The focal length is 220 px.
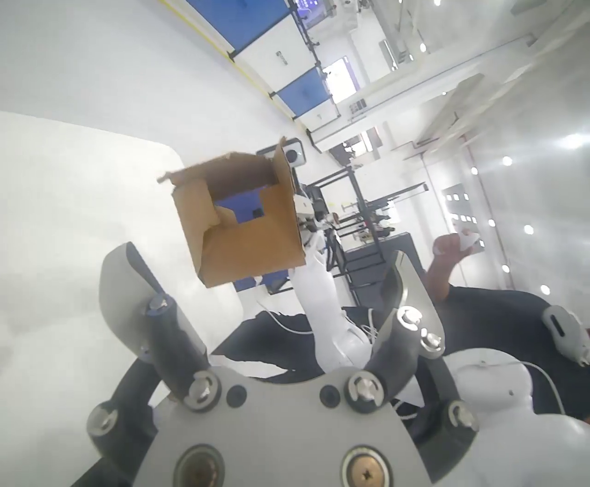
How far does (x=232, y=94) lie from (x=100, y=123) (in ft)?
7.003

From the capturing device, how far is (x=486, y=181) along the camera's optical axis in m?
5.158

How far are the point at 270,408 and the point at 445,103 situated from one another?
23.759ft

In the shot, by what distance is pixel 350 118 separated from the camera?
5.321 meters

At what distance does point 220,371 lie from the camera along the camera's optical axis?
0.202 ft

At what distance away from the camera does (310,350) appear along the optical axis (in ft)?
2.588

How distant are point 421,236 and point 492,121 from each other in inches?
114.80

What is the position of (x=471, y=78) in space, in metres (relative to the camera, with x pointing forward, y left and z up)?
(4.206, -3.838, 3.438)

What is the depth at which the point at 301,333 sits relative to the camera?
82.2 centimetres

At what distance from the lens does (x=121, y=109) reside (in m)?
1.336

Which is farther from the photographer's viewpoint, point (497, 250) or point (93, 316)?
point (497, 250)

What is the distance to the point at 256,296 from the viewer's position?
1.901 metres

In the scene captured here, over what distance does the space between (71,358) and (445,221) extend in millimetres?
7053

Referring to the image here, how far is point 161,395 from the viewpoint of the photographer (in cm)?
41.5

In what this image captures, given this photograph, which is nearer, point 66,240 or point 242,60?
point 66,240

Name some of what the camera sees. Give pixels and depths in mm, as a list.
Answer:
- carton (250, 244): 162 mm
- desk (69, 183): 396 mm

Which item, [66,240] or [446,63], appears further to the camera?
[446,63]

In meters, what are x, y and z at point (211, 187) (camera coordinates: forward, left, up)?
(0.161, 0.055, 0.041)
